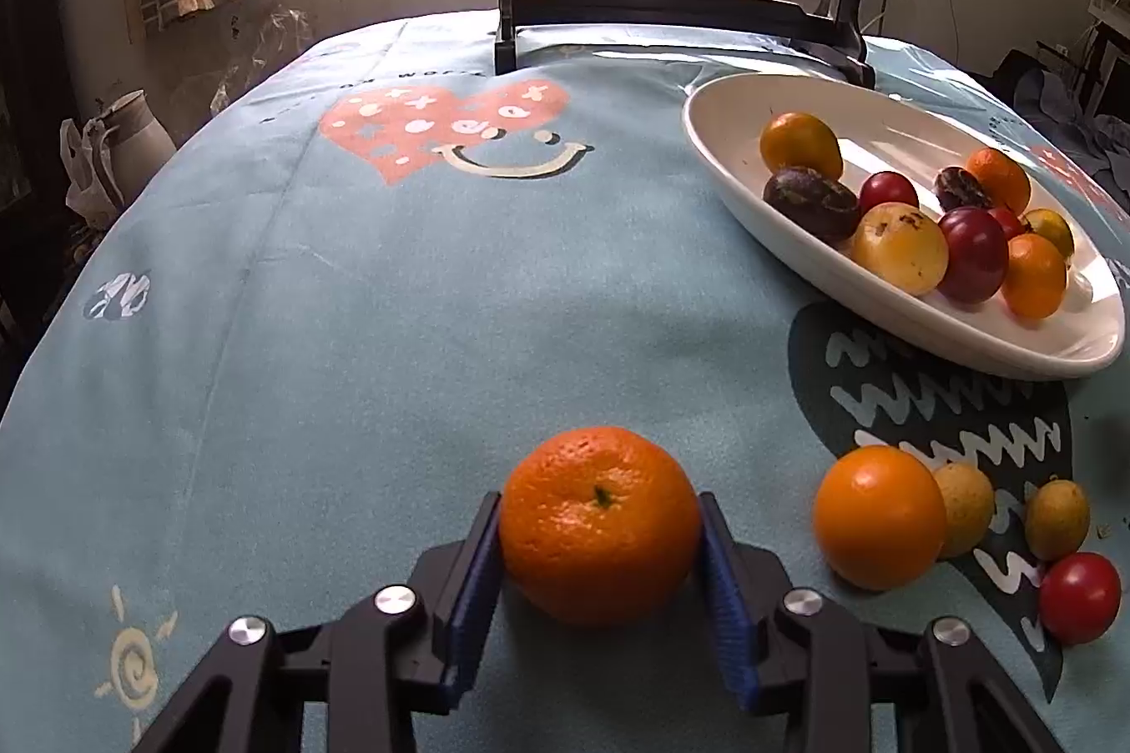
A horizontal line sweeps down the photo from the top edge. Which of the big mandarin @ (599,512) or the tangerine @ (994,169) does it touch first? the tangerine
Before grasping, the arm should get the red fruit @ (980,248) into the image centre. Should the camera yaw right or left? right
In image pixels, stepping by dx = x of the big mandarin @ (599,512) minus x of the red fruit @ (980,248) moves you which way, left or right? left
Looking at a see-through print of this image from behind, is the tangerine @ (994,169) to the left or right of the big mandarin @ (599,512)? left
